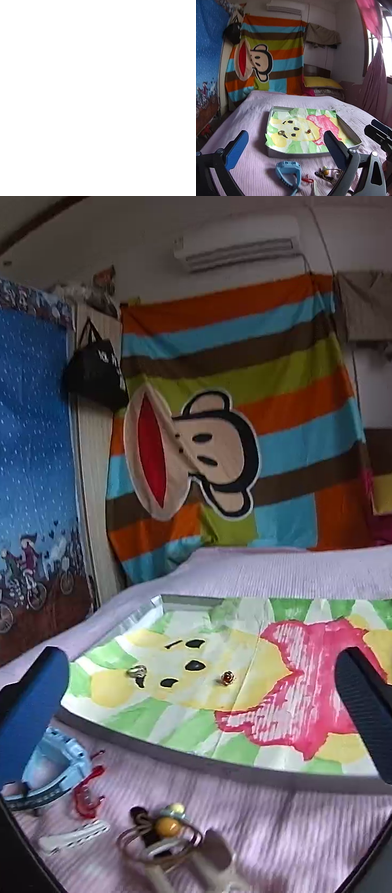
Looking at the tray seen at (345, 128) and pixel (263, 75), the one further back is pixel (263, 75).
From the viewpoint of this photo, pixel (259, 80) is 51 in away.
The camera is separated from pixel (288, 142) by 10 in.
